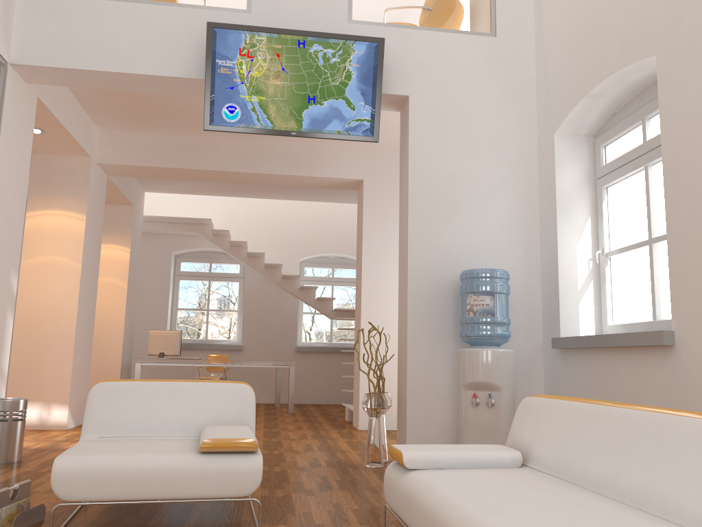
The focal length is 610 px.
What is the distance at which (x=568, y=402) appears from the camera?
8.25 feet

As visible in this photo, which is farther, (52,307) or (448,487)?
(52,307)

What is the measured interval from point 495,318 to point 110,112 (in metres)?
4.73

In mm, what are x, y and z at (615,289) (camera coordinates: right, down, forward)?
(2068, 201, 4745)

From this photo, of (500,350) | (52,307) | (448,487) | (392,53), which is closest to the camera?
(448,487)

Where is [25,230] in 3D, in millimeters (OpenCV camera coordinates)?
(-3567, -365, 6667)

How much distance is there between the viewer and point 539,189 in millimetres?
5108

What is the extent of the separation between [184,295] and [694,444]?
12.0m

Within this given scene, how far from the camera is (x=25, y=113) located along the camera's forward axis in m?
5.03

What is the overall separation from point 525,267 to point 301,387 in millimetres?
6689

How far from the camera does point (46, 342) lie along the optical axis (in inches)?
257

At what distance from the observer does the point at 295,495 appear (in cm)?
361

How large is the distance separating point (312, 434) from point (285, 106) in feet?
11.5

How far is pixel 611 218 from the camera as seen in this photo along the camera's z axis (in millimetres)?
4708

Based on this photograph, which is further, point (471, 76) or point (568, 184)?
point (471, 76)

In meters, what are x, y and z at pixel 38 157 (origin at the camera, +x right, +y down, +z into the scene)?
(-3.49, -1.19, 6.80)

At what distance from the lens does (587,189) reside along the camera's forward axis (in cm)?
484

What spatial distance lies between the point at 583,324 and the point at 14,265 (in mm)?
4552

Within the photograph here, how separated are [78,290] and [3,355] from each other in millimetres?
1896

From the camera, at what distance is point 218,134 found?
718 centimetres

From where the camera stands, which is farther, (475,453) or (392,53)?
(392,53)

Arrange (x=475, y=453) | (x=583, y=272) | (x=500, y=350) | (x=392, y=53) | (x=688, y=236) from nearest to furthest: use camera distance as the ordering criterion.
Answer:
(x=475, y=453) → (x=688, y=236) → (x=500, y=350) → (x=583, y=272) → (x=392, y=53)

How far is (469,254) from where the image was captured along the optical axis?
4945mm
